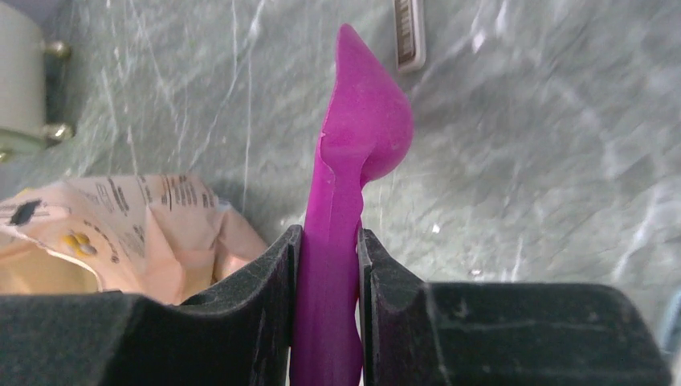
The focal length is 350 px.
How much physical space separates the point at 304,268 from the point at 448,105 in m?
0.16

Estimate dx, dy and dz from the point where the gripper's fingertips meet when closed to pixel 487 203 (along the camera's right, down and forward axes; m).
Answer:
(0.093, -0.011, 0.067)

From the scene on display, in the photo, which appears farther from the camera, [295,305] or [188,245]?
[188,245]

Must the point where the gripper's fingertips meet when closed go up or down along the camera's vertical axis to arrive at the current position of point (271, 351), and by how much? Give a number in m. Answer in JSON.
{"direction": "down", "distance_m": 0.017}

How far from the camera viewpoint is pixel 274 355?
8.1 centimetres

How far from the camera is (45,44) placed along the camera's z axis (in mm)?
511

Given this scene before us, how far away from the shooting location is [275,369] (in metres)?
0.08

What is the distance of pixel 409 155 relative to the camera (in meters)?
0.24

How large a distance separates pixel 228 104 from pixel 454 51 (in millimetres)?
218

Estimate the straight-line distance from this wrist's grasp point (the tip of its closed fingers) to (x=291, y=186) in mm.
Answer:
156

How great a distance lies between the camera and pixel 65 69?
0.54m

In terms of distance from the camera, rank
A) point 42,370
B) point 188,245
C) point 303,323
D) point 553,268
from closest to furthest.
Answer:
point 42,370 → point 303,323 → point 553,268 → point 188,245

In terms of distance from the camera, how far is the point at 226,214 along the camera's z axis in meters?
0.29

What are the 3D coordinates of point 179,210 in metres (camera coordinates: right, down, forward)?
(-0.130, 0.015, 0.270)

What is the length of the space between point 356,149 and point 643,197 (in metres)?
0.15

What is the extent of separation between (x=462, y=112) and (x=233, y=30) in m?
0.24

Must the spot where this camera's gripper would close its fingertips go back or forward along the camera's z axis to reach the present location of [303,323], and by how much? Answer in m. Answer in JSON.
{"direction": "back", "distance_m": 0.035}

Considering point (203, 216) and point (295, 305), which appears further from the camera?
point (203, 216)

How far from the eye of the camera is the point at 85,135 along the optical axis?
1.636ft

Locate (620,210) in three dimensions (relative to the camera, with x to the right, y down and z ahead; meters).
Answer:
(0.145, 0.010, 0.182)

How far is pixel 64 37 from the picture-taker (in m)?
0.54

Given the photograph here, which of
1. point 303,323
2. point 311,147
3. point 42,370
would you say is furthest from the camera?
point 311,147

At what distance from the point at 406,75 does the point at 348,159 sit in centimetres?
12.2

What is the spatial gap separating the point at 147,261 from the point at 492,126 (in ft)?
0.80

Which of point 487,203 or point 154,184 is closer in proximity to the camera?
point 487,203

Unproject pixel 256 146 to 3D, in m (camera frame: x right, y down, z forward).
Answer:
(-0.083, -0.041, 0.320)

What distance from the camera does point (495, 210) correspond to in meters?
0.21
